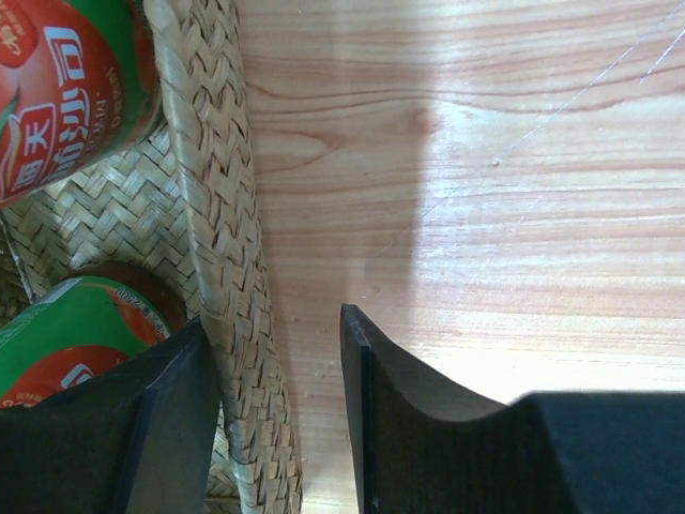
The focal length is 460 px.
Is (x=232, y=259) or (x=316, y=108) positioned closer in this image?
(x=232, y=259)

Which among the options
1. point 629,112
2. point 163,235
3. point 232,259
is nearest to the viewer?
point 232,259

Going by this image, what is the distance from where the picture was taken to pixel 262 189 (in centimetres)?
15.3

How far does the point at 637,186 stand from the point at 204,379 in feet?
0.45

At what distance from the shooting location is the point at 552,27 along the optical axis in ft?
0.43

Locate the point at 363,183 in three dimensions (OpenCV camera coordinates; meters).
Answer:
(0.006, -0.024, 0.151)

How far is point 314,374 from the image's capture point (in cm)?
18.5

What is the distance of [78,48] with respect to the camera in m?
0.08

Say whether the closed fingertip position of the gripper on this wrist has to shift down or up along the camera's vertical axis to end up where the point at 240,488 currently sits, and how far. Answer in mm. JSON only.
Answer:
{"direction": "down", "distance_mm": 45}

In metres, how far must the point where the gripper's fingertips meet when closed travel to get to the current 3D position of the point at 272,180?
0.04

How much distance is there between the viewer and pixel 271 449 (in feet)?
0.48

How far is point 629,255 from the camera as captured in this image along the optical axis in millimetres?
157

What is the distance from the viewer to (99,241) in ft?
0.53

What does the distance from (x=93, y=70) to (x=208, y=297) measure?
0.05 m

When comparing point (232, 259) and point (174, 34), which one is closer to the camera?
point (174, 34)

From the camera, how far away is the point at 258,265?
139mm

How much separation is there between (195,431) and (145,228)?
0.09 metres

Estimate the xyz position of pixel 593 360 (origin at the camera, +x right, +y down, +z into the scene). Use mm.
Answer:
(91, 38, 175)

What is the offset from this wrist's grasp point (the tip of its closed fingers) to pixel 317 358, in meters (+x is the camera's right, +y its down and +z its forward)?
(0.009, 0.021, 0.034)

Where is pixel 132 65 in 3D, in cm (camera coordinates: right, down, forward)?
(-4.9, -4.4, 10.2)

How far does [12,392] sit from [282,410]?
8.3 centimetres

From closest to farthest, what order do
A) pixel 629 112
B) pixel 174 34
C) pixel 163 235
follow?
pixel 174 34 → pixel 629 112 → pixel 163 235

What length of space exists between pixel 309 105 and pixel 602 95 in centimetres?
8.4

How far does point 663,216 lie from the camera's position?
151 mm

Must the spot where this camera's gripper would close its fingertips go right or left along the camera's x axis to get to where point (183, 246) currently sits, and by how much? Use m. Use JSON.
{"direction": "left", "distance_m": 0.038}

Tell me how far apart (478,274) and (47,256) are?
160 millimetres

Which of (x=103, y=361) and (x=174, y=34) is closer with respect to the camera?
(x=174, y=34)
